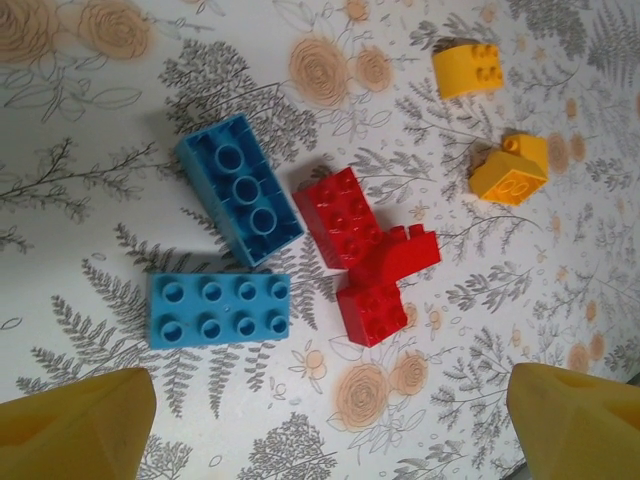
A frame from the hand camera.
If we want the blue lego located at (232, 177) and the red lego located at (345, 230) less likely to touch, which way should the blue lego located at (232, 177) be nudged sideways in the picture, left or right?
left
Suppose the red lego located at (345, 230) is pushed on its left side, camera view. Does it slide toward the blue lego located at (232, 177)?
no
